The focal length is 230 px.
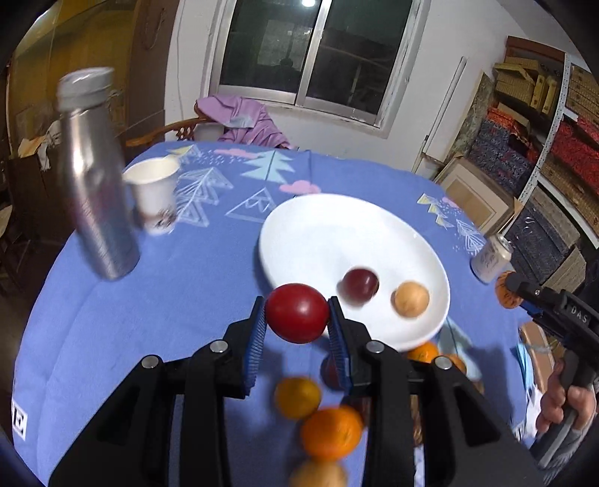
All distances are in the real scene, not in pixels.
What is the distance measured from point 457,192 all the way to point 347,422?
1526 mm

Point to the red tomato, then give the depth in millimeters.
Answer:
(297, 312), 102 millimeters

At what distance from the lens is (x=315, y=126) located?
1.23m

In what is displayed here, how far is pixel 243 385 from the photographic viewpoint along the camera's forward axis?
6.1cm

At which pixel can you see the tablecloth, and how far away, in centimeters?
[168,299], 20.7 centimeters

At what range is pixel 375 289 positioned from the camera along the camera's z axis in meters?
0.23

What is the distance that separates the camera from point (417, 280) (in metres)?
0.29

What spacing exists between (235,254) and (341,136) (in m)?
1.26

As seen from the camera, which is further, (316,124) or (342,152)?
(342,152)

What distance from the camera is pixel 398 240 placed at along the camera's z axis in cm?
34.0

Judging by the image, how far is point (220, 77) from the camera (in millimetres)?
1061

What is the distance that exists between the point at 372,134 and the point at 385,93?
31.6cm

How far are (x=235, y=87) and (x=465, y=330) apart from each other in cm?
151.7

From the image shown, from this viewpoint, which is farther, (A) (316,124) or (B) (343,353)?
(A) (316,124)

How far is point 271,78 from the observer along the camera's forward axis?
1114mm

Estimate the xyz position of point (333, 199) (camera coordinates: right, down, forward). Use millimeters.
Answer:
(59, -74, 353)

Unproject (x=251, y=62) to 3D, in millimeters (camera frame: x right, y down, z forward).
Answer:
(-265, -1096, 1029)

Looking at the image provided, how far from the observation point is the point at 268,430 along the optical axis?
0.14 meters

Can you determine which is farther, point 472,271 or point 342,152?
point 342,152
